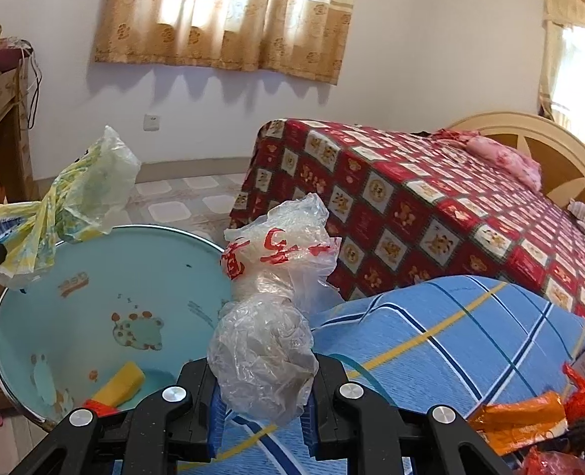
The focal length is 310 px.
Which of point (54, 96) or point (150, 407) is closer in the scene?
point (150, 407)

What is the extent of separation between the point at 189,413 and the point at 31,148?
5.529ft

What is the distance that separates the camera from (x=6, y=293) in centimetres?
16.5

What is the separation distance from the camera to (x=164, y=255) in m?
0.30

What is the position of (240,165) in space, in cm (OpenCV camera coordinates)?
(-33.4, -48.2, 199.3)

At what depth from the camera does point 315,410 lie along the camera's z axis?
0.07 m

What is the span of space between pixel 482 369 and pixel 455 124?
8.579ft

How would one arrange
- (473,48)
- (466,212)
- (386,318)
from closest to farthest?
(386,318), (466,212), (473,48)

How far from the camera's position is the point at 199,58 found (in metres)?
1.36

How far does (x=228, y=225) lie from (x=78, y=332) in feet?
3.88

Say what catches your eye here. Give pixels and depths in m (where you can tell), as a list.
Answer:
- blue checked cover (437, 340): 0.229 m
- yellow bag (71, 210): 0.167 m
- orange packet (518, 421)
- red quilt (437, 200): 0.632 m
- basin (162, 270): 0.308 m

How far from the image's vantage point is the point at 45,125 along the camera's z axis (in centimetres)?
107.9

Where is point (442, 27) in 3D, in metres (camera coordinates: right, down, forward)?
(1.427, -1.923, 2.104)

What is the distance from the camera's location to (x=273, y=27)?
4.737 feet

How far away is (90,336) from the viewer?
292mm

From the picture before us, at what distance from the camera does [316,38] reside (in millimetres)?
1696

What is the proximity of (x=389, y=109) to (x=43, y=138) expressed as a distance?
8.796 ft

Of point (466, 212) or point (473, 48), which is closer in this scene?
point (466, 212)
